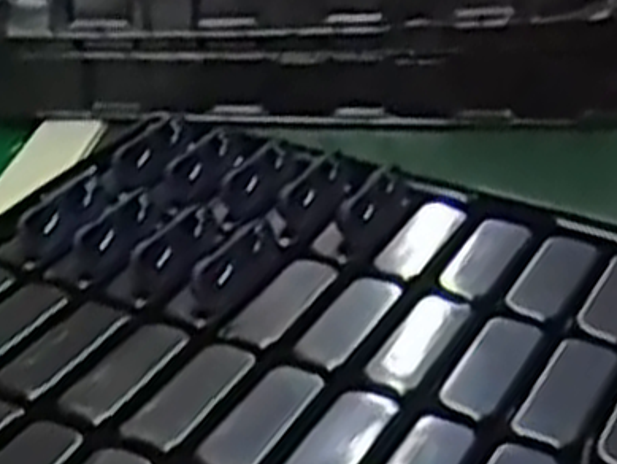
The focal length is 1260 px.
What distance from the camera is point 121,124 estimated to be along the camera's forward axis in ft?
2.661

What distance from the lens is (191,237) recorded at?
22.54 inches

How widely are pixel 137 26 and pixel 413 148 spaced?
18.9 cm

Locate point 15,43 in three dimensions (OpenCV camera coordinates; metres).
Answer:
(-0.185, -0.118, 0.784)

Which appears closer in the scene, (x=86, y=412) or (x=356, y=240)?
(x=86, y=412)

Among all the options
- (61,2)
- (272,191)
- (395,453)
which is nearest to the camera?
(395,453)

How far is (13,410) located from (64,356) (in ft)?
0.119

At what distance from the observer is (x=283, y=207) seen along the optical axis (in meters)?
0.574

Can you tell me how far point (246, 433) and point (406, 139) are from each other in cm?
36.2

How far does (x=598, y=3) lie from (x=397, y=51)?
4.93 inches

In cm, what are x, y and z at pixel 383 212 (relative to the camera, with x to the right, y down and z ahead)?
(3.5, -0.9, 58.9)

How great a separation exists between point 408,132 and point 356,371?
31.2 cm

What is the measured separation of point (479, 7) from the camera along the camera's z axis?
30.82 inches

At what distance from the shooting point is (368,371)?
50.0 centimetres

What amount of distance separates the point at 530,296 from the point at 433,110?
0.266 m

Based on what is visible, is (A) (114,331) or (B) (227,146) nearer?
(A) (114,331)

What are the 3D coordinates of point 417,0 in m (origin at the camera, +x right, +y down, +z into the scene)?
(0.068, -0.143, 0.780)

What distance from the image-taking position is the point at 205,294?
0.531 metres

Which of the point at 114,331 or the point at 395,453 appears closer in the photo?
the point at 395,453

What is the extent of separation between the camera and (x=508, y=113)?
0.780m

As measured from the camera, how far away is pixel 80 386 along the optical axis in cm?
49.3

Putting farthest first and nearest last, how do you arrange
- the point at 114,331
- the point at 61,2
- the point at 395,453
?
the point at 61,2, the point at 114,331, the point at 395,453

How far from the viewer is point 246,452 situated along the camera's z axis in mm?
456
